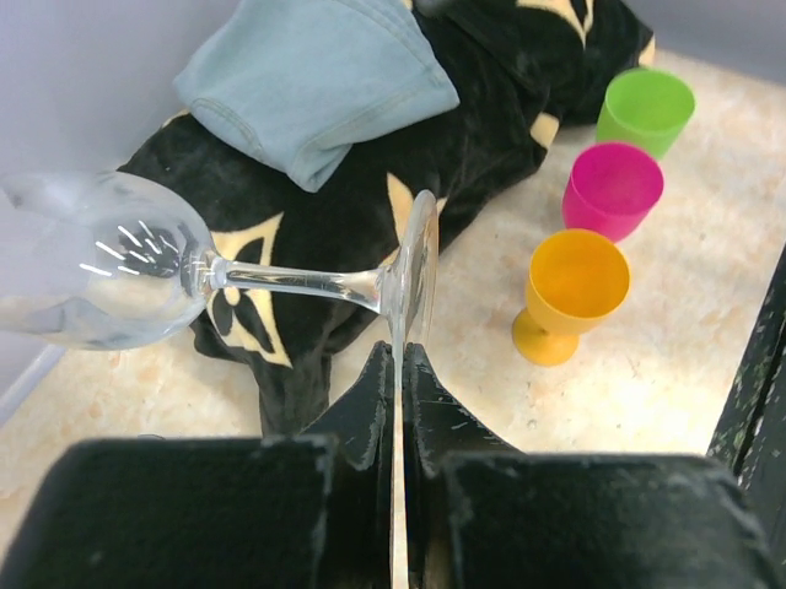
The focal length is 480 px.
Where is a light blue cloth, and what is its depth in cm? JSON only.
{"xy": [299, 80], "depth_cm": 43.8}
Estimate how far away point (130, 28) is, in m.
0.514
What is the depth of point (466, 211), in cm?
55.4
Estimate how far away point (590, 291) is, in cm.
43.4
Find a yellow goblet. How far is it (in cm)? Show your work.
Position in the image: (580, 273)
Endpoints: (530, 263), (596, 325)
Size in pixels = sqrt((596 - 530)**2 + (325 - 263)**2) = 91 px
Physical size ~ 7.5 cm
Depth = focal length * physical size / size in pixels = 480 * 7.5 / 91 = 39.6 cm
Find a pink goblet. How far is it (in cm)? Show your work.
Position in the image: (615, 184)
Endpoints: (570, 177), (656, 203)
Size in pixels = sqrt((656 - 570)**2 + (203 - 177)**2) = 90 px
Physical size ~ 7.9 cm
Depth = focal length * physical size / size in pixels = 480 * 7.9 / 90 = 42.1 cm
